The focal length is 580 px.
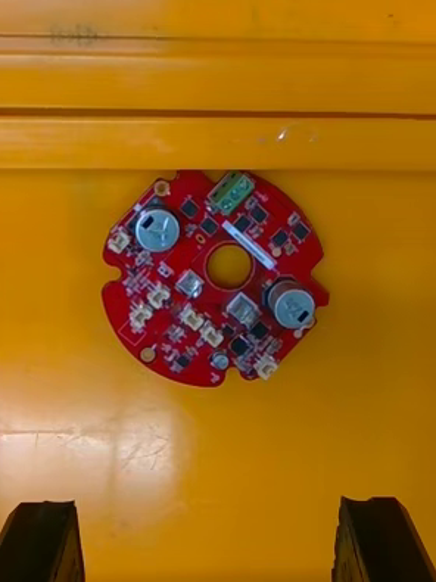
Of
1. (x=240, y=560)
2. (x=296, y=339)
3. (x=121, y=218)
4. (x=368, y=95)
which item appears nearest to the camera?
(x=368, y=95)

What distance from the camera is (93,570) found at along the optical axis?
0.314 m

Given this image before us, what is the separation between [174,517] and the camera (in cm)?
30.2

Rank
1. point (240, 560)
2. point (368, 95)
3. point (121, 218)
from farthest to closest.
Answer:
point (240, 560) > point (121, 218) > point (368, 95)

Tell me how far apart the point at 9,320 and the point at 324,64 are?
173mm

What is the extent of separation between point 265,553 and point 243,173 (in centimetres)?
20.3

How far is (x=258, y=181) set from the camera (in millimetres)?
231

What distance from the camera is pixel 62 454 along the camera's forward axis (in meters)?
0.284

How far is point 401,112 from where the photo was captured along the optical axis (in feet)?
0.532

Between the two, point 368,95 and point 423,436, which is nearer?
point 368,95

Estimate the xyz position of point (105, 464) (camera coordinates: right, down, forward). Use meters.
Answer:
(-0.055, 0.084, 0.287)

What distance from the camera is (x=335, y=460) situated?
0.292 metres

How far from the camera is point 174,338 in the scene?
0.244 m

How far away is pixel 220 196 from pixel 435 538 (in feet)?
0.723

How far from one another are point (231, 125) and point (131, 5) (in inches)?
3.21

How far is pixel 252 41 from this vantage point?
212 mm

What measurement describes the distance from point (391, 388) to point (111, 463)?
138 mm

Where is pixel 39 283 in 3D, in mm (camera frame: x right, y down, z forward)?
(-77, -3, 248)

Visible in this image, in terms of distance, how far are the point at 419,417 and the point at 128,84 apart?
211mm

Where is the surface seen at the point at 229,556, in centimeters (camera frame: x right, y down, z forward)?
(0.6, 13.8, 31.3)

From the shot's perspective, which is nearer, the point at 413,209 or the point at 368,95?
the point at 368,95

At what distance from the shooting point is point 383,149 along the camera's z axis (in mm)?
166

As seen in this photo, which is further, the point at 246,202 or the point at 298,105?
the point at 246,202
